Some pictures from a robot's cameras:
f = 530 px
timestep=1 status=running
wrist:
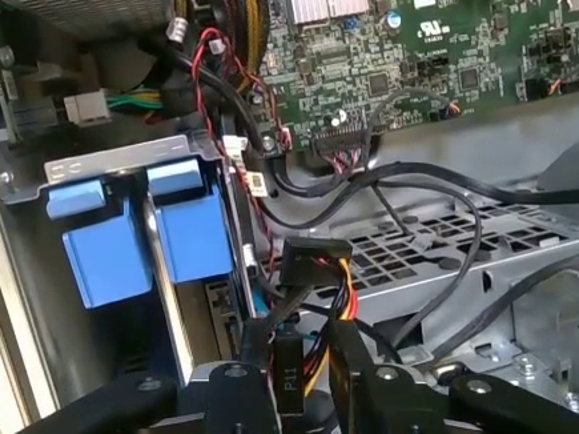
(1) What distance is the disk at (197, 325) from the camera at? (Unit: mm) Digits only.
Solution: 183
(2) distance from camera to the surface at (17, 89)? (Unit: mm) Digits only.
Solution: 168
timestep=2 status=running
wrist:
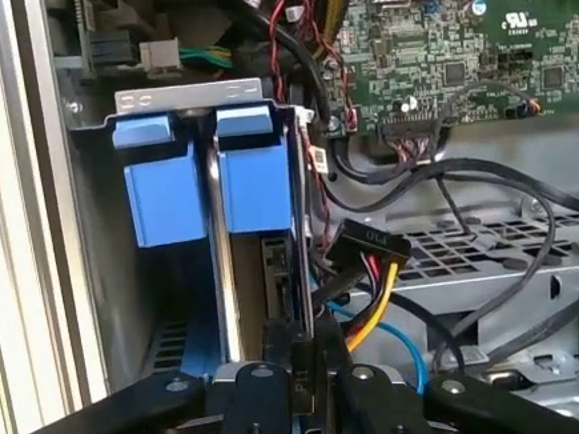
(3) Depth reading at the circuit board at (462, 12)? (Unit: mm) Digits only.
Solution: 292
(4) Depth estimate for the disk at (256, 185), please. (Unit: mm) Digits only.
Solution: 164
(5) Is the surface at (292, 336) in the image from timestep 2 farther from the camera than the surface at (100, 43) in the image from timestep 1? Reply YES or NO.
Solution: NO
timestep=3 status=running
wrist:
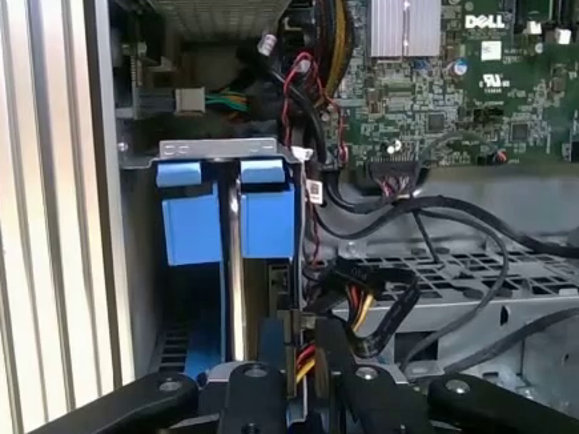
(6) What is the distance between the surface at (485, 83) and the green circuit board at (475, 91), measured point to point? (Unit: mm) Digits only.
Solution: 8
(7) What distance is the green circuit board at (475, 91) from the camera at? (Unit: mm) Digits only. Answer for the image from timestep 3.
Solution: 344
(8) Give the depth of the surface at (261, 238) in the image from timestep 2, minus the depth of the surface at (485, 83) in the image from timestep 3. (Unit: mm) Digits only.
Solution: -170
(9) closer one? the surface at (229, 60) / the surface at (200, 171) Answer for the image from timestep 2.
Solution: surface at (200, 171)
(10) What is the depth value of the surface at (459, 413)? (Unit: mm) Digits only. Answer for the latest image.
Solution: 102
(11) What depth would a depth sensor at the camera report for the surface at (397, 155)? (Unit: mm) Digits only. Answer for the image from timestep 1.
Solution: 337
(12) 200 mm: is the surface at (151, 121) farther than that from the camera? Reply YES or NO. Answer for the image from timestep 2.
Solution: NO
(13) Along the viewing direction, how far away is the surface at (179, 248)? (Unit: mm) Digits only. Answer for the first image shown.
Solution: 170
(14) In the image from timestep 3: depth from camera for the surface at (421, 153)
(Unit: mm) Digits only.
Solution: 344
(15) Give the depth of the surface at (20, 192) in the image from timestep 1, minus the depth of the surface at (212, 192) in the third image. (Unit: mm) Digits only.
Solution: -45
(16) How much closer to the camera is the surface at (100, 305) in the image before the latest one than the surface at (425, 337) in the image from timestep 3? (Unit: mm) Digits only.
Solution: 109
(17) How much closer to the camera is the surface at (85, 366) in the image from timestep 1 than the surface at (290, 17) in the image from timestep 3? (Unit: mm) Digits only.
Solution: 100
